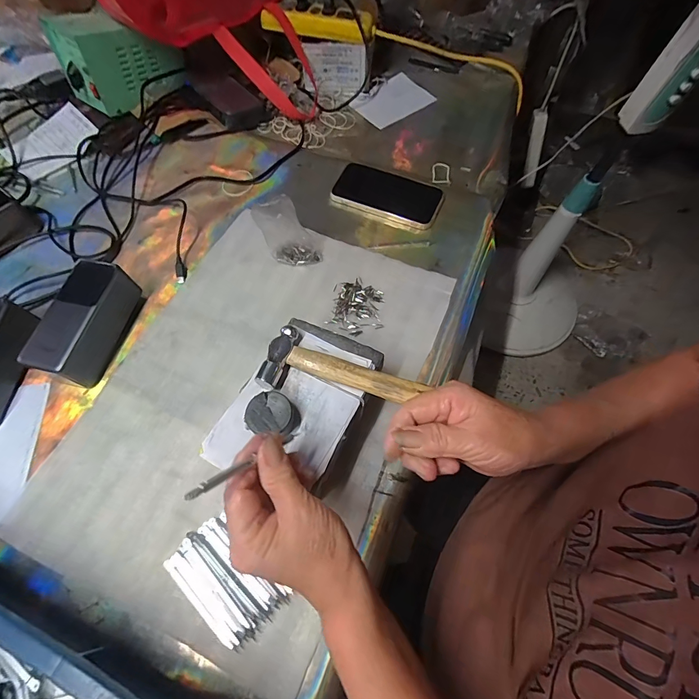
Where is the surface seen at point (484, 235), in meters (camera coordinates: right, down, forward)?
(0.179, -0.150, 0.497)

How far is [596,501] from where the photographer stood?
24.1 centimetres

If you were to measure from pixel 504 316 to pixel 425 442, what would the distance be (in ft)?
2.721

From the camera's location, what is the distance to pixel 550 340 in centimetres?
98.8

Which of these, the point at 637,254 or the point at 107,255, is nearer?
the point at 107,255

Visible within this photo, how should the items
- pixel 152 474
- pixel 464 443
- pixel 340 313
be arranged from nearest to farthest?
1. pixel 464 443
2. pixel 152 474
3. pixel 340 313

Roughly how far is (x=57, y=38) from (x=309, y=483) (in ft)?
2.232

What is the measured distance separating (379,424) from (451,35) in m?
0.706

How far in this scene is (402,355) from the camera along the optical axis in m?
0.422

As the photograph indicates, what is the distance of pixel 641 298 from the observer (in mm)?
1027

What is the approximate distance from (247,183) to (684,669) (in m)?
0.603

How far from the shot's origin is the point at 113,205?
508 mm

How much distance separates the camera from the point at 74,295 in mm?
384

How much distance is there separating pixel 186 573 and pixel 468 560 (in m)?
0.249

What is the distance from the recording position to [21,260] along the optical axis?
467mm

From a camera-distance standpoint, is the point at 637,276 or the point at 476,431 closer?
the point at 476,431

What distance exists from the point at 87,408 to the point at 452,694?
417 mm

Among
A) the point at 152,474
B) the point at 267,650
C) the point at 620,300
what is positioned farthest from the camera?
the point at 620,300

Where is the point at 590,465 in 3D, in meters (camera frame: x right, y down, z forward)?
(0.170, 0.082, 0.263)

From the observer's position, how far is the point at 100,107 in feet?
1.824

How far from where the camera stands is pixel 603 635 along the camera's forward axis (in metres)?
0.193

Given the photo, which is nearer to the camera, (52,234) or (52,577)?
(52,577)

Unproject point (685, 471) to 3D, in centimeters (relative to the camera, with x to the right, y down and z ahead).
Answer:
(18.5, 6.8, 20.6)
